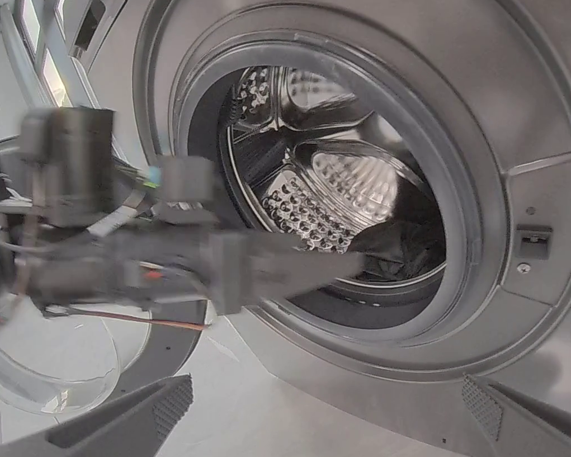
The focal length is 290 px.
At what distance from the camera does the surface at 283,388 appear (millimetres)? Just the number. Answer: 635
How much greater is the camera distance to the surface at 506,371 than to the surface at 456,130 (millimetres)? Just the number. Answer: 60
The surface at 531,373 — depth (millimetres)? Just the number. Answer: 180
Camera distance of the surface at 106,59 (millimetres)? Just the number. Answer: 293
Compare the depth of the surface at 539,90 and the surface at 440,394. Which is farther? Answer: surface at 440,394
